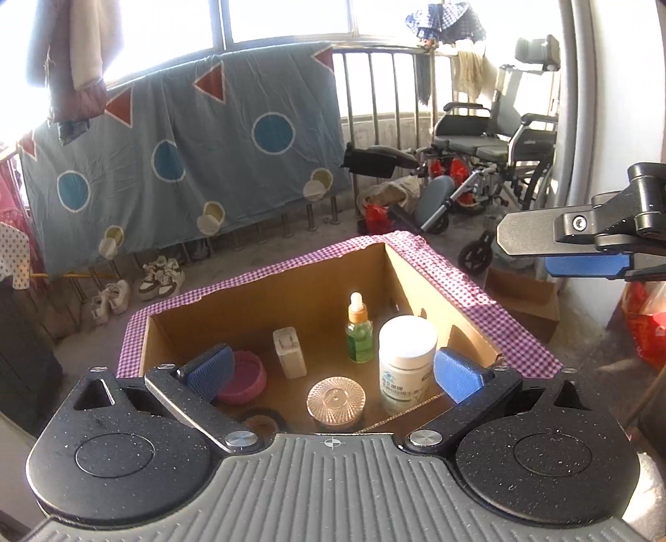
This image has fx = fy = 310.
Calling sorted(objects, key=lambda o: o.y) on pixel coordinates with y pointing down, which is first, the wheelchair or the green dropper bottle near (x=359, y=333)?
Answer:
the wheelchair
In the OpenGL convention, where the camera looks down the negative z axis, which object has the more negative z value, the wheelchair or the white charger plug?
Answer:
the wheelchair
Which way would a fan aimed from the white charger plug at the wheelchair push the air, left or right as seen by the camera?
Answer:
right
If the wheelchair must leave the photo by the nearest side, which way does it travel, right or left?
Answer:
right
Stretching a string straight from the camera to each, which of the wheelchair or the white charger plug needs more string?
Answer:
the wheelchair
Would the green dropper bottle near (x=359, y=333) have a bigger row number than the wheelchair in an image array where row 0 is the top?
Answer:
yes
